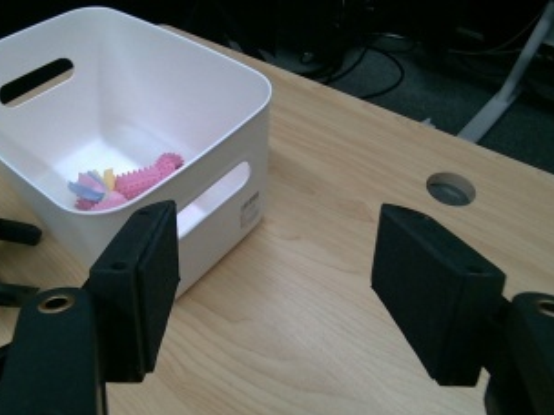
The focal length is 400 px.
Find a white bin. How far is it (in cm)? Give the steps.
Pixel: (104, 20)
Opposite edges: (36, 24), (237, 243)
Size in the image = sqrt((237 - 36)^2 + (243 - 24)^2) = 297 px
Physical size ≈ 28.6 cm
Depth = focal length * physical size / size in the image = 400 * 28.6 / 297 = 38.5 cm
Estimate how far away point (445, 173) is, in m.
0.436
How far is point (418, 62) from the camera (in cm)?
172.0
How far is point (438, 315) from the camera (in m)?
0.075
